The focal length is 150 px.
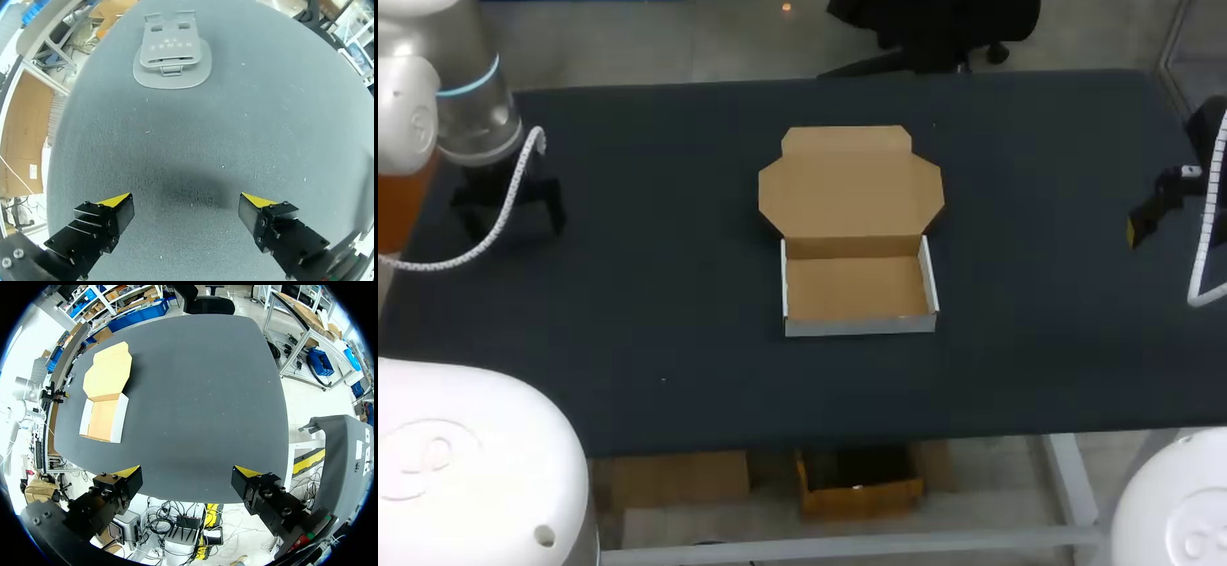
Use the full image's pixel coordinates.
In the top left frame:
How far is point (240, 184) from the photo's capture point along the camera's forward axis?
0.403ft

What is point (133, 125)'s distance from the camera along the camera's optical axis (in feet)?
0.432

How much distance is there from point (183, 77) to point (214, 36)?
0.078 meters

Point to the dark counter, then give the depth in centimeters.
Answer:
(291, 134), 13.1 centimeters

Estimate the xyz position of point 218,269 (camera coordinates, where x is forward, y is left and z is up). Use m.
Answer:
(0.107, -0.033, -0.132)

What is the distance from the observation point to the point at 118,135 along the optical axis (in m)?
0.130

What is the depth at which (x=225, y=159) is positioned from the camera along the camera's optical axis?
12.7 cm

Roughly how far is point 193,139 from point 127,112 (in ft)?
0.226

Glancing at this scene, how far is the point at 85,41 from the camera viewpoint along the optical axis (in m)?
0.854

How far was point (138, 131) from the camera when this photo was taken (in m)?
0.131

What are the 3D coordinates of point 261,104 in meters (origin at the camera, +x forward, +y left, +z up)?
(0.136, -0.076, 0.037)

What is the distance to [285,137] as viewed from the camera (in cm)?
13.0

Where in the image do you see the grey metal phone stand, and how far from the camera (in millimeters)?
(171,54), 123 millimeters

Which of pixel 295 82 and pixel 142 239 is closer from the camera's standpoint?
pixel 142 239

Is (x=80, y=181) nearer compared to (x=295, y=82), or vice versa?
(x=80, y=181)

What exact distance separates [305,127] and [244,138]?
88 mm

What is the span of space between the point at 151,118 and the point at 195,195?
7.9cm

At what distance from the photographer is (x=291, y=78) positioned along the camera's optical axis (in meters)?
0.143
